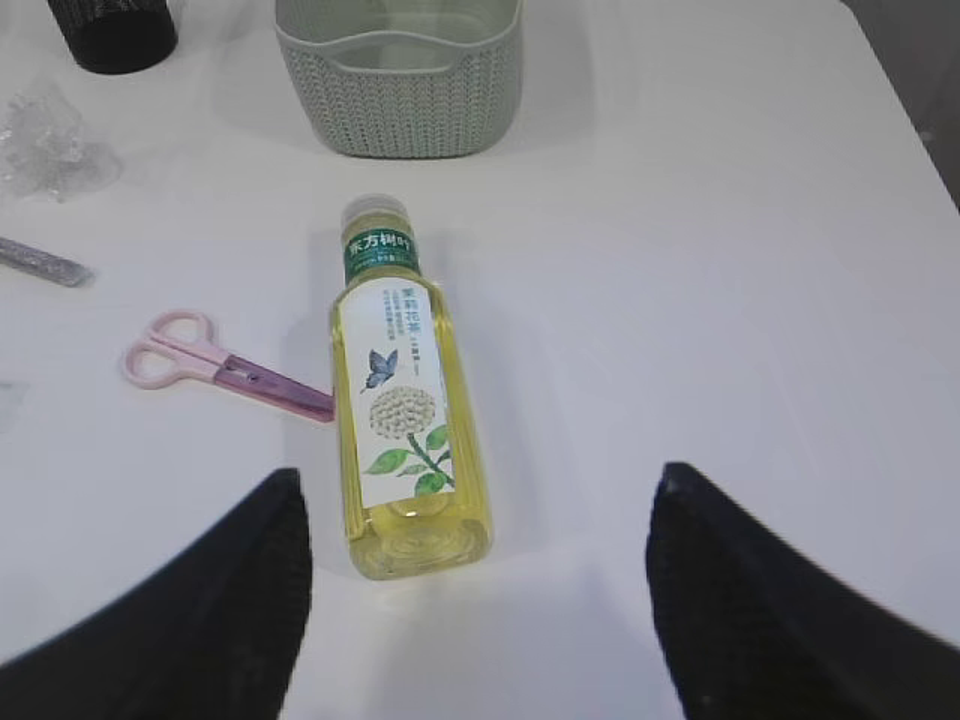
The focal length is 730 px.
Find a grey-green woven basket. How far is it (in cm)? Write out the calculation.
Pixel: (399, 90)
Endpoints: (291, 79), (521, 79)
Apparent span = 521 − 291 = 230 px
Physical span ≈ 14.5 cm
Distance = focal length × physical span ÷ apparent span = 730 × 14.5 ÷ 230 = 46.0 cm
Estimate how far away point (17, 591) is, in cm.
32.9
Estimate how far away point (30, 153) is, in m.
0.504
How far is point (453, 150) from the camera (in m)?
0.495
